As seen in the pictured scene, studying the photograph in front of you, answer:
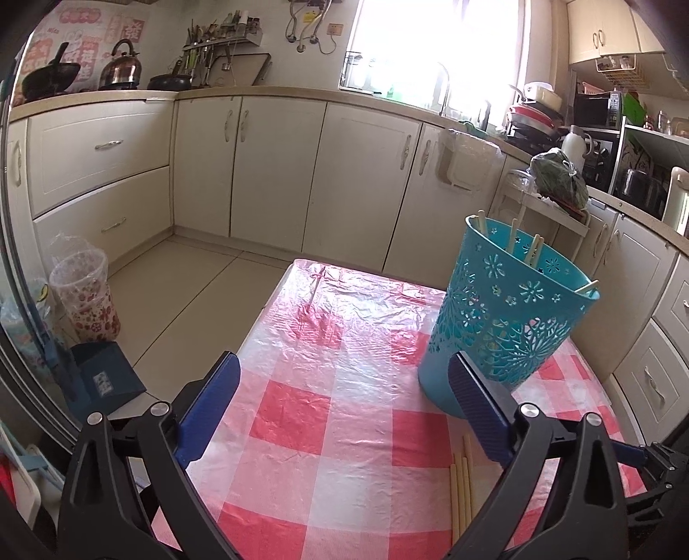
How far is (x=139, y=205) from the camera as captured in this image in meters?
0.89

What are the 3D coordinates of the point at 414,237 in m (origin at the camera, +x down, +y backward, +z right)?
(-0.177, -1.063, 0.299)

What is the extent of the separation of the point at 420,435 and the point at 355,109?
1011 millimetres

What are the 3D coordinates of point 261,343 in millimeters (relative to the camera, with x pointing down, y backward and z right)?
(59, -236, -76)

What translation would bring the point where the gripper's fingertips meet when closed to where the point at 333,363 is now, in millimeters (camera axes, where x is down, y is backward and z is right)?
(44, -112, -8)

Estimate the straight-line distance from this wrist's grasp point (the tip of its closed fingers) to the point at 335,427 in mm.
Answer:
98

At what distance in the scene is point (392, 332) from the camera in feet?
0.98

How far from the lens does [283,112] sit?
2.872 feet

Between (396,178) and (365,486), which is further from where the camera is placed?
(396,178)

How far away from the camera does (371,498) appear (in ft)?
0.45

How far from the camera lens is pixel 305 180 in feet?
3.31

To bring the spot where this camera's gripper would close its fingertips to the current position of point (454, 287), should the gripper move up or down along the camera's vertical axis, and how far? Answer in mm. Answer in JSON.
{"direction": "up", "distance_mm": 29}

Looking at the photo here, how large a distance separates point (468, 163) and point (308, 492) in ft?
3.12

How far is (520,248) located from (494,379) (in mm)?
138

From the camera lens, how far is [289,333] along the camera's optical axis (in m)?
0.26

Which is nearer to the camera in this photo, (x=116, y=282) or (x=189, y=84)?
(x=116, y=282)

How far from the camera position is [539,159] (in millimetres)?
661

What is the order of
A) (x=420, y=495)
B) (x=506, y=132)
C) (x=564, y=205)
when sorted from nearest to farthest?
(x=420, y=495), (x=564, y=205), (x=506, y=132)

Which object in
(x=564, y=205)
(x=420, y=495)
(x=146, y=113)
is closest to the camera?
(x=420, y=495)

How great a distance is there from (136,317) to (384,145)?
110.5cm

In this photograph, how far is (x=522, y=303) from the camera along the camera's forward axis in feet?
0.46

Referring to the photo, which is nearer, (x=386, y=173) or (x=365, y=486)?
(x=365, y=486)

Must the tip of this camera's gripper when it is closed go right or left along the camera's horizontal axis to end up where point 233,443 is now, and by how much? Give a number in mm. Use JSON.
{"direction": "left", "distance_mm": 77}

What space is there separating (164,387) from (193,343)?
0.19 metres

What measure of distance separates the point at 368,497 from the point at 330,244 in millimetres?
1053

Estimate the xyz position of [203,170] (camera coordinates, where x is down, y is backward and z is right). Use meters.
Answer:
(-0.504, -1.026, -0.640)

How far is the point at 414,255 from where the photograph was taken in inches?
43.55
